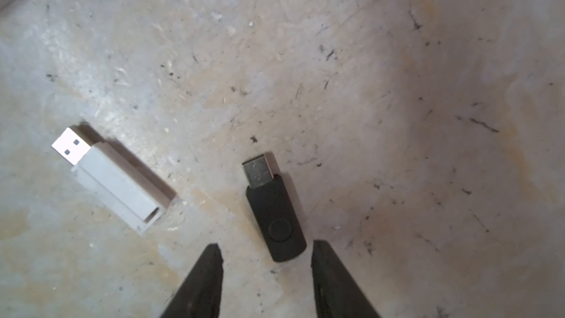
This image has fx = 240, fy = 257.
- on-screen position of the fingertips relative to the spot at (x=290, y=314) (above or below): Above.
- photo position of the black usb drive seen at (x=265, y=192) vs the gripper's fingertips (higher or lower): Higher.
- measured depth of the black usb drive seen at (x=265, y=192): 0.115 m.
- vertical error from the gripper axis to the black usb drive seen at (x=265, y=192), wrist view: Up 0.010 m.
